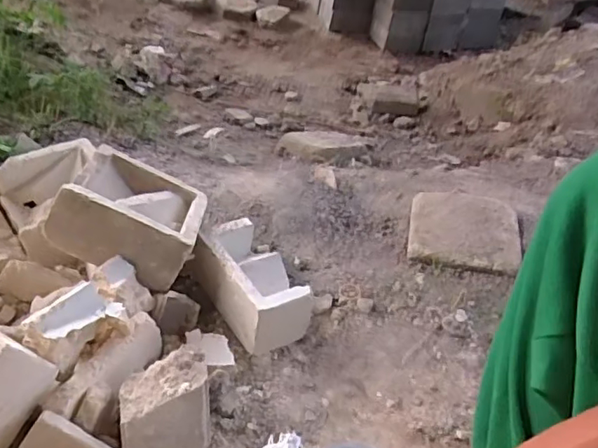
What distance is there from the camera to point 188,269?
0.976 metres

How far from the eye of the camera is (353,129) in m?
1.902

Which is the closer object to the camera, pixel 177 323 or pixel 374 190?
pixel 177 323

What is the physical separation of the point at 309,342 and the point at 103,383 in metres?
0.317

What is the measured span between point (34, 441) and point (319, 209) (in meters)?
0.683

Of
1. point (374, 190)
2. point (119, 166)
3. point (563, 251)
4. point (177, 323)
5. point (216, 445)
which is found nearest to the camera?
point (563, 251)

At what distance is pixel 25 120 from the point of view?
1159 mm

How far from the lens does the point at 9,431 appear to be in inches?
24.84

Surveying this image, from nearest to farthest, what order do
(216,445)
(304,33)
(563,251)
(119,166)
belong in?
(563,251)
(216,445)
(119,166)
(304,33)

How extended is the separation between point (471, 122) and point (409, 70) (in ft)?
2.004

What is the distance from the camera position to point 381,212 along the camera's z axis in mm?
1157

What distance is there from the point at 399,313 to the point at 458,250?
17.2 centimetres

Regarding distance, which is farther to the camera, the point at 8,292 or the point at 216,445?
the point at 8,292

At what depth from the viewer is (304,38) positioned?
264.1 centimetres

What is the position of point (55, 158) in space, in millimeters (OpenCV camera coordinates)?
(-441, -118, 1007)

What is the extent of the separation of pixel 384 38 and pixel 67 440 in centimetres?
231.4

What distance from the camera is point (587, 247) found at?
0.386m

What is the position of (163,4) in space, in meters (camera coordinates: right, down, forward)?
(-0.567, -0.920, 2.336)

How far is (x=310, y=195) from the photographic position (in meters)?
1.186

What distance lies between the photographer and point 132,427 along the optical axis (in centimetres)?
65.1

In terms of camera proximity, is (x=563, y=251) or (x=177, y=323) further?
(x=177, y=323)

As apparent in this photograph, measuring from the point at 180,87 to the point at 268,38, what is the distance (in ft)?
2.162

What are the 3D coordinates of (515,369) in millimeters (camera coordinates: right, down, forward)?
(178, 120, 459)
